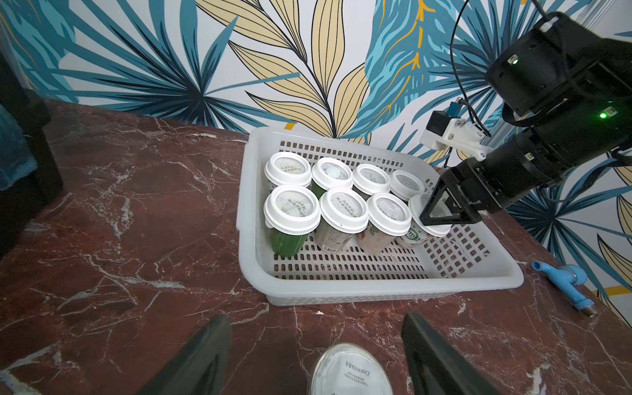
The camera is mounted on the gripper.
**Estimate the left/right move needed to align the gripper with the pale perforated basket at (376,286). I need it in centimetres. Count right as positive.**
+5.6

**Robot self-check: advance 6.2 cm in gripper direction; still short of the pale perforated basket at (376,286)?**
yes

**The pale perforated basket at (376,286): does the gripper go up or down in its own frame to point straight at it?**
down

